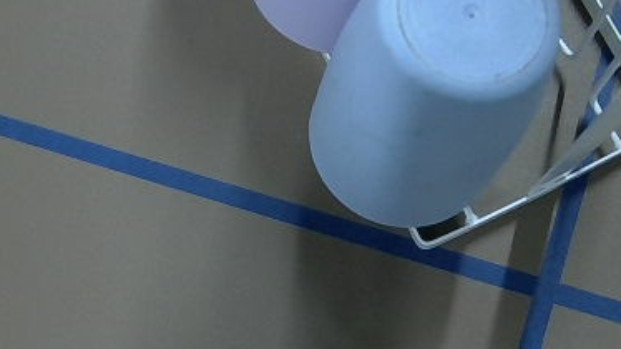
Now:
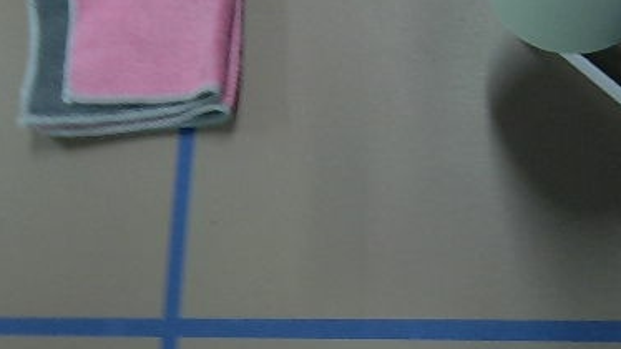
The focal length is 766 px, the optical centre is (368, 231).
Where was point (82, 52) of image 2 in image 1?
out of view
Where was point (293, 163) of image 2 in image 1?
out of view
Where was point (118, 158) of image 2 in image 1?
out of view
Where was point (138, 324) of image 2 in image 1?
out of view
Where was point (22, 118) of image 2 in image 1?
out of view
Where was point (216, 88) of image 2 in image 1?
out of view
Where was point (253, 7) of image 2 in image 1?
out of view
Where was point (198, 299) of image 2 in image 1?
out of view
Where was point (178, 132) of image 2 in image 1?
out of view
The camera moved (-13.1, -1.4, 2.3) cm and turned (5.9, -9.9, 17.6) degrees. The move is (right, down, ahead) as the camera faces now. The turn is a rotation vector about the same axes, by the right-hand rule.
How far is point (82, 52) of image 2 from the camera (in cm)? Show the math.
Match in image 1: out of view, so can't triangulate
Depth ≈ 44.7 cm
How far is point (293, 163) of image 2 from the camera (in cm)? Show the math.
Match in image 1: out of view, so can't triangulate
Depth ≈ 41.4 cm
